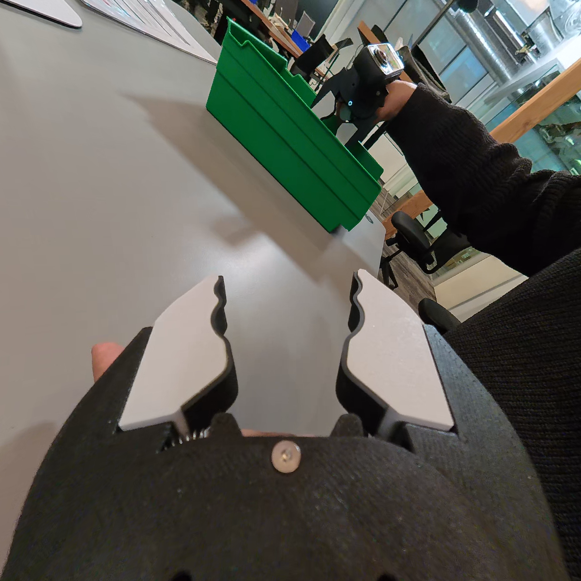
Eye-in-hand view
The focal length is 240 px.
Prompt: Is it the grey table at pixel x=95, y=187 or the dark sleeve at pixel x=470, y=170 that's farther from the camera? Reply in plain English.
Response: The dark sleeve, by depth.

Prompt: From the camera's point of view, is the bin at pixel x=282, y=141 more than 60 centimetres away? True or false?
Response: False

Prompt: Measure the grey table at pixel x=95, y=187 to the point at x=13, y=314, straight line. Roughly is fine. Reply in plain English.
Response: Best guess: 11 centimetres.

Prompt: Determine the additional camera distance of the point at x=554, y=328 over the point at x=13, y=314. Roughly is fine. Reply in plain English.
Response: Roughly 12 centimetres.

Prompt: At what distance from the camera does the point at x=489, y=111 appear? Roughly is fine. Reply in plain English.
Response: It's roughly 442 centimetres from the lens.

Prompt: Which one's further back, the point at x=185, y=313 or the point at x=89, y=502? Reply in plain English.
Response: Looks like the point at x=185, y=313.

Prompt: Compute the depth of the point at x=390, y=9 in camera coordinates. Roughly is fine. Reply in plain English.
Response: It's 471 centimetres away.

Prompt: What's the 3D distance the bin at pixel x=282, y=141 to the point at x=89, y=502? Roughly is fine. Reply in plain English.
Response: Somewhere around 39 centimetres.

